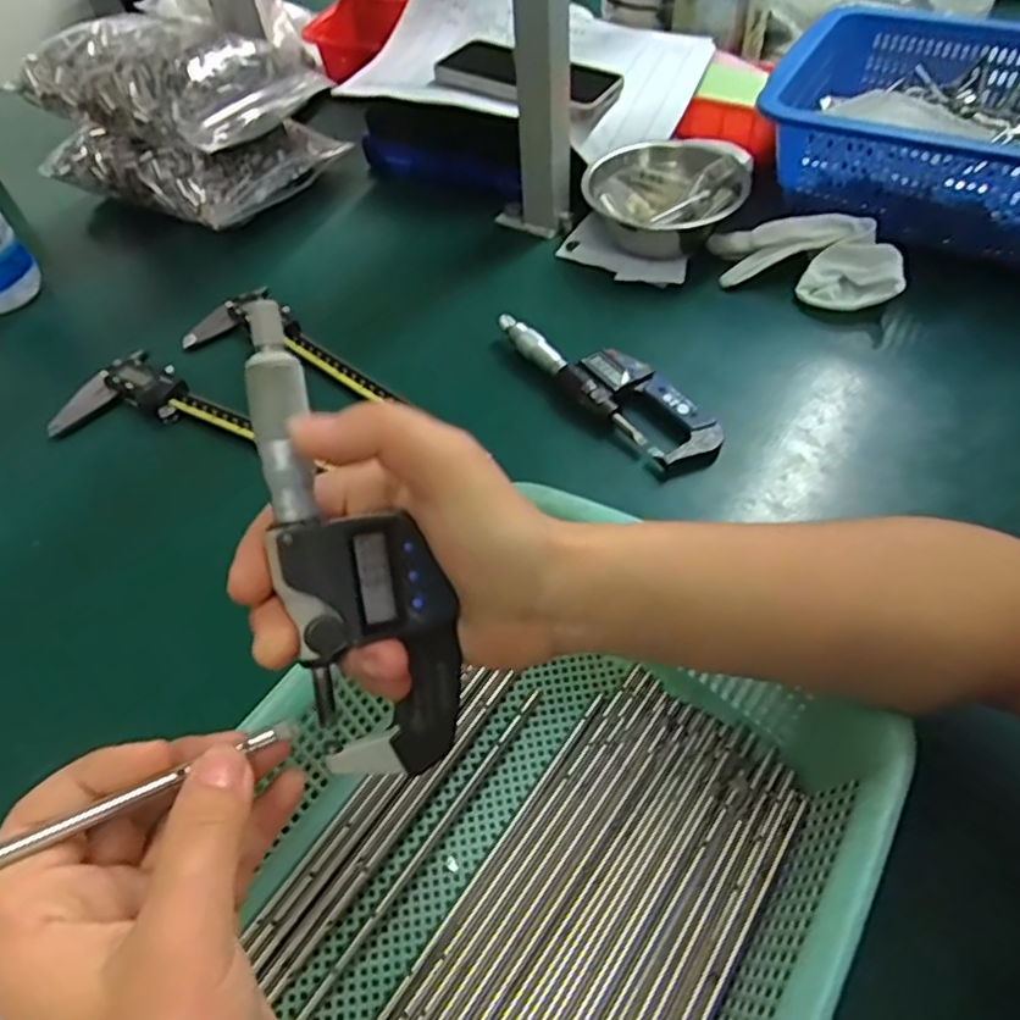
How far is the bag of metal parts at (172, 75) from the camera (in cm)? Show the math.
Edge pixels: (43, 42), (293, 114)
Actual size ≈ 23.4 cm
Size in pixels = sqrt((293 - 43)^2 + (114 - 42)^2) = 260 px
Focal length ≈ 700 px
Distance = focal length * actual size / size in pixels = 700 * 23.4 / 260 = 63.0 cm
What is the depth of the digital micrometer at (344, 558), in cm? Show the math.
Edge pixels: (269, 301), (415, 776)
Actual size ≈ 15.9 cm
Size in pixels = sqrt((415 - 269)^2 + (776 - 301)^2) = 497 px
Distance = focal length * actual size / size in pixels = 700 * 15.9 / 497 = 22.4 cm
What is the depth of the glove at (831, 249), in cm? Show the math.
Edge pixels: (711, 253), (901, 253)
Actual size ≈ 13.7 cm
Size in pixels = 901 - 711 = 190 px
Distance = focal length * actual size / size in pixels = 700 * 13.7 / 190 = 50.5 cm
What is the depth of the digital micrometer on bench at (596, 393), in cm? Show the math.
Edge pixels: (507, 313), (693, 464)
Actual size ≈ 16.2 cm
Size in pixels = sqrt((693 - 507)^2 + (464 - 313)^2) = 240 px
Distance = focal length * actual size / size in pixels = 700 * 16.2 / 240 = 47.2 cm
